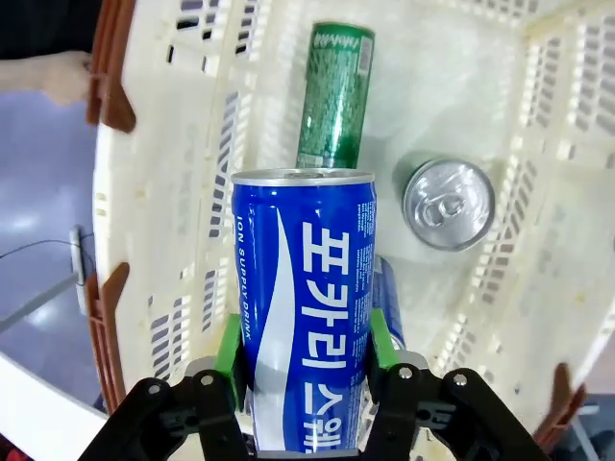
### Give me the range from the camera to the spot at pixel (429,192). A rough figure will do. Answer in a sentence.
Looking through the camera, the spot at pixel (429,192) is about 0.18 m away.

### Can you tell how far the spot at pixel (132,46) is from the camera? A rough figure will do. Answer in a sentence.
The distance from the camera to the spot at pixel (132,46) is 0.12 m.

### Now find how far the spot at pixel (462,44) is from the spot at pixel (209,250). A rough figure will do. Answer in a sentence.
The segment joining the spot at pixel (209,250) and the spot at pixel (462,44) has a length of 0.28 m.

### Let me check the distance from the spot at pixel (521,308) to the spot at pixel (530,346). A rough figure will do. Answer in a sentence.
The distance separating the spot at pixel (521,308) and the spot at pixel (530,346) is roughly 0.03 m.

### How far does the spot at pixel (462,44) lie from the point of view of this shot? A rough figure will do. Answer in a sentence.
Seen from the camera, the spot at pixel (462,44) lies at a depth of 0.25 m.

